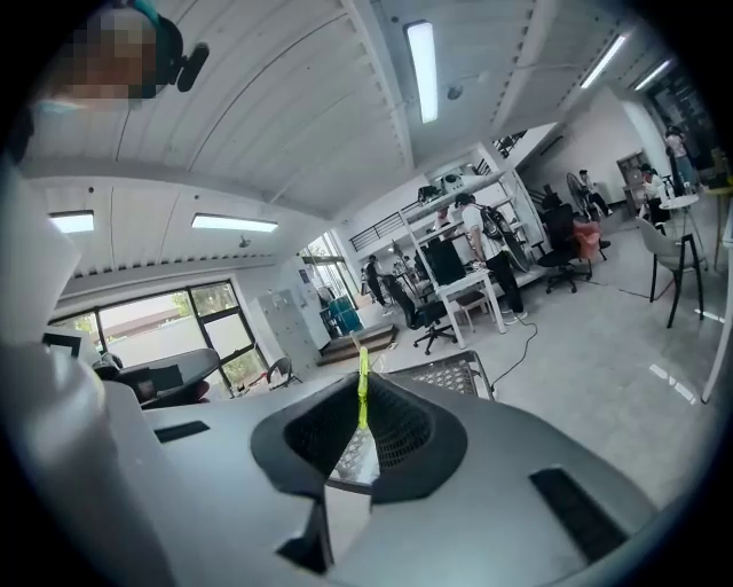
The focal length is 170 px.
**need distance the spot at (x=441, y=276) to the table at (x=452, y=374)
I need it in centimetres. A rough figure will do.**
141 centimetres

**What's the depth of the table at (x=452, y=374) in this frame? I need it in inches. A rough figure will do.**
Somewhere near 28 inches.

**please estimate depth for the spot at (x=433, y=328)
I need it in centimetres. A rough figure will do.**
Roughly 232 centimetres.

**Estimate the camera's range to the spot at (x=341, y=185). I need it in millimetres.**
It's 2717 millimetres away.

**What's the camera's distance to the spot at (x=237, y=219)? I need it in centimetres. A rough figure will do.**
Roughly 168 centimetres from the viewpoint.

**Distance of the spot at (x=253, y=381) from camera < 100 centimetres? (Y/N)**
N

